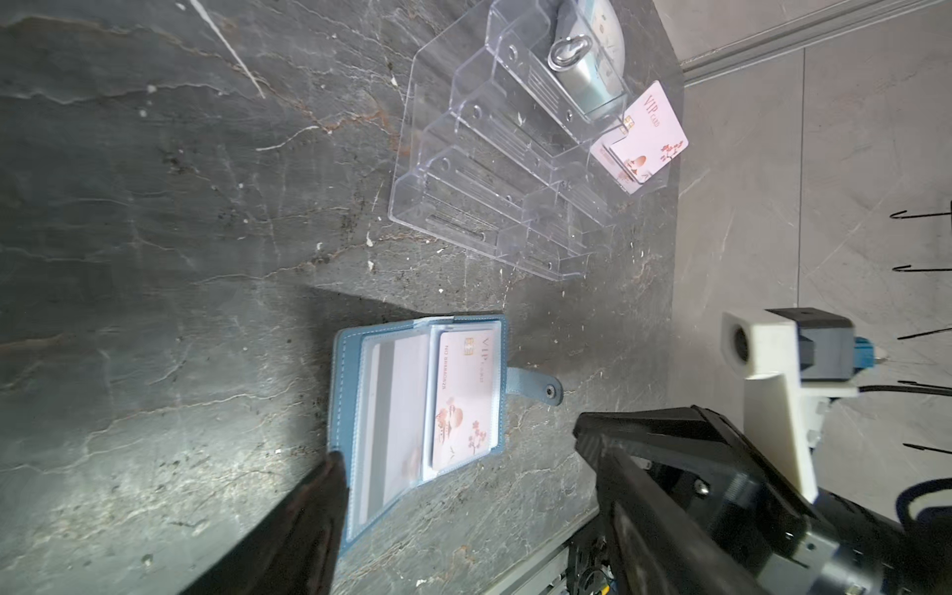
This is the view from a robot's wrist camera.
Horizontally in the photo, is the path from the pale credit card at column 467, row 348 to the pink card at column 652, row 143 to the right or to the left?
right
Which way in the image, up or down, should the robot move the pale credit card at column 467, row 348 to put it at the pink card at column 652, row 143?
up
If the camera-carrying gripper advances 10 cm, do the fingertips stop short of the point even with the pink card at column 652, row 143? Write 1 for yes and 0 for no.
1
